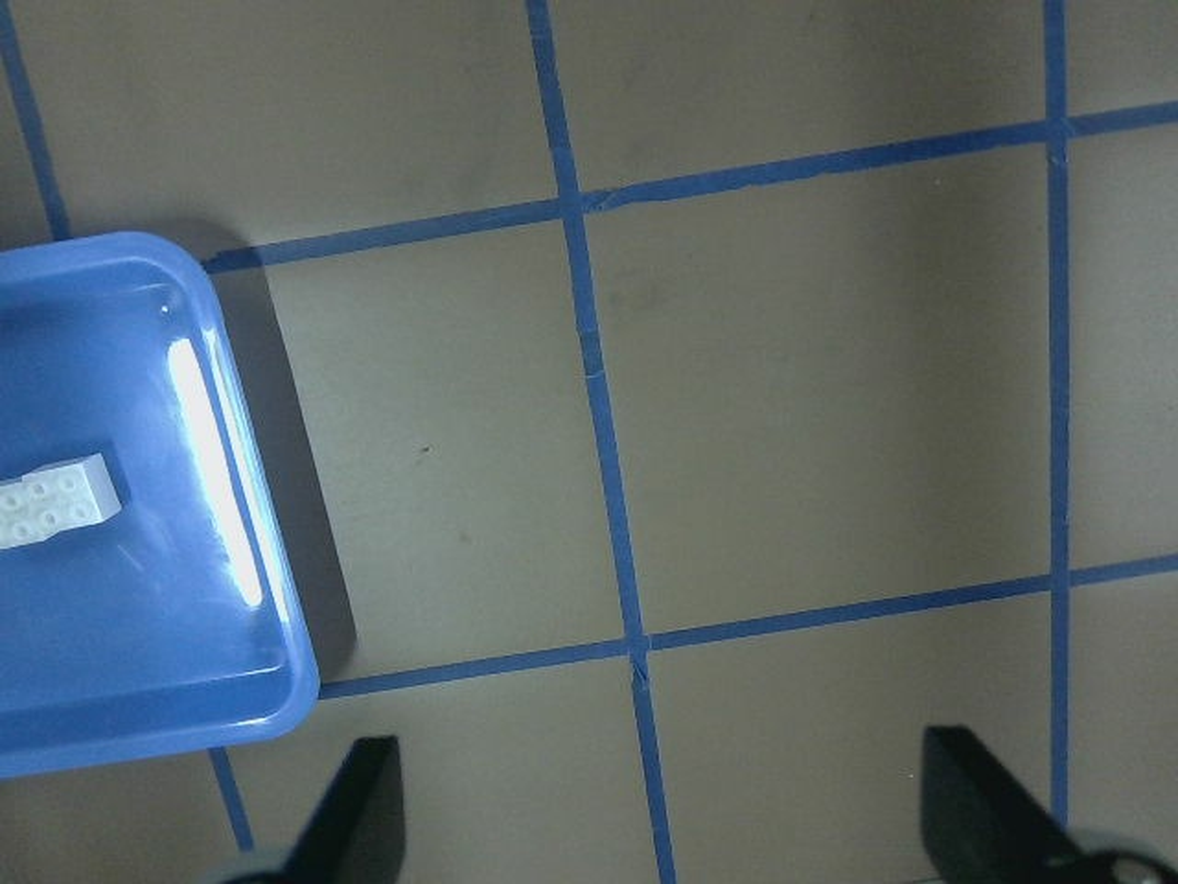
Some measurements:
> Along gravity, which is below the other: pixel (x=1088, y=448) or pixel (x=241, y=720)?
pixel (x=1088, y=448)
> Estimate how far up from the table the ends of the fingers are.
approximately 295 millimeters
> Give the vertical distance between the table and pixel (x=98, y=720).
approximately 15 millimeters
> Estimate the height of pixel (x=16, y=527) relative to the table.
approximately 23 millimeters
